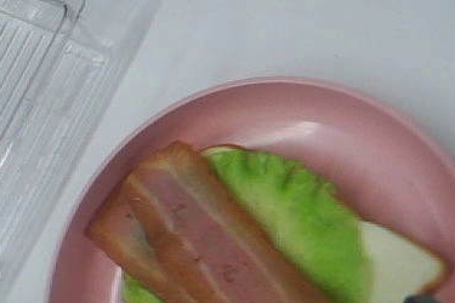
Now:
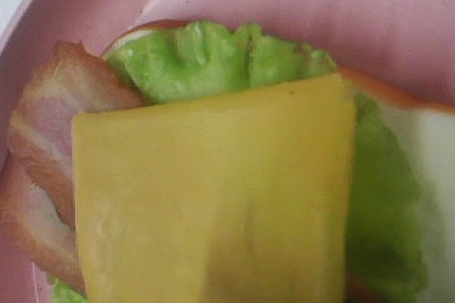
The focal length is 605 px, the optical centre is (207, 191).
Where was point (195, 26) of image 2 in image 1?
[264, 153]
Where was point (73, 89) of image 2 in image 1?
[178, 168]
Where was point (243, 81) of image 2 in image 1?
[282, 188]
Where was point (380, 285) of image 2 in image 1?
out of view
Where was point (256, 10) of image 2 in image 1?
[291, 154]
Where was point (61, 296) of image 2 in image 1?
[129, 289]
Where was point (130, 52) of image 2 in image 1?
[221, 157]
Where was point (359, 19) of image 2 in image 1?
[345, 174]
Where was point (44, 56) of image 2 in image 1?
[157, 145]
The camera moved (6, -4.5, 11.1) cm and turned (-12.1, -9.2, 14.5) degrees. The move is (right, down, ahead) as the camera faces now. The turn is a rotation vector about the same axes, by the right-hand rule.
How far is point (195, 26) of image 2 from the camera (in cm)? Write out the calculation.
Match in image 1: (264, 153)
Lens distortion: small
Corrected for the turn = (264, 153) rotated by (12.1, 9.2, -14.5) degrees = (339, -8)
Disparity in x = 339 − 195 = 144 px
Pixels from centre = 339 − 207 = 132 px
Depth = (focal length × move right − pixels from centre × move ahead) / disparity = (605 × 6 − 132 × 11.1) / 144 = (3630 − 1465.2) / 144 = 2164.8 / 144 = 15.0 cm
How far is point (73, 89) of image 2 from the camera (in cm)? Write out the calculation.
Match in image 1: (178, 168)
Lens distortion: small
Corrected for the turn = (178, 168) rotated by (12.1, 9.2, -14.5) degrees = (254, 34)
Disparity in x = 254 − 73 = 181 px
Pixels from centre = 254 − 207 = 47 px
Depth = (focal length × move right − pixels from centre × move ahead) / disparity = (605 × 6 − 47 × 11.1) / 181 = (3630 − 521.7) / 181 = 3108.3 / 181 = 17.2 cm
